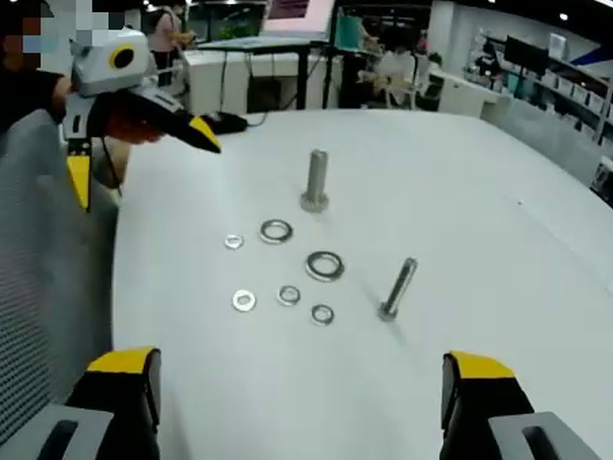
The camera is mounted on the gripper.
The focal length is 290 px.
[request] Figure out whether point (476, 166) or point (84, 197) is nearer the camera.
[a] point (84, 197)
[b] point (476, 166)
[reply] a
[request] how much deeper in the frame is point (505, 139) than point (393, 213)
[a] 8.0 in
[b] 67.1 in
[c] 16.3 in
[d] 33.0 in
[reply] c
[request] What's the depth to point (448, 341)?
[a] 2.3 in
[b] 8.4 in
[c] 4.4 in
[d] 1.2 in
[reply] b
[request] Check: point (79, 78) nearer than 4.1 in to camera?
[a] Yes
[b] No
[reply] b
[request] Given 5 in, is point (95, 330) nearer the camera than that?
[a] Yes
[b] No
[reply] b
